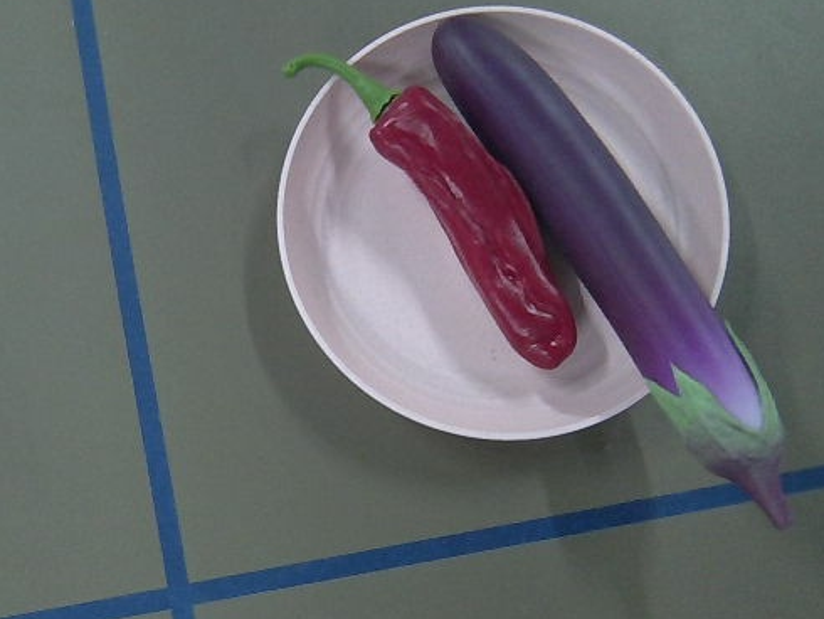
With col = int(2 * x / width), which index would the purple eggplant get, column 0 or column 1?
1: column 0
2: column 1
2: column 1
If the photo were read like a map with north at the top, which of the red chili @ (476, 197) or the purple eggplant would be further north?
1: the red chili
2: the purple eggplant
1: the red chili
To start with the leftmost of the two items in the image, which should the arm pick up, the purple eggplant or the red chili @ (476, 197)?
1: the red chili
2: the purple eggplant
1: the red chili
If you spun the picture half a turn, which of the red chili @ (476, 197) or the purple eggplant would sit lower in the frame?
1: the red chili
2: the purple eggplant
1: the red chili
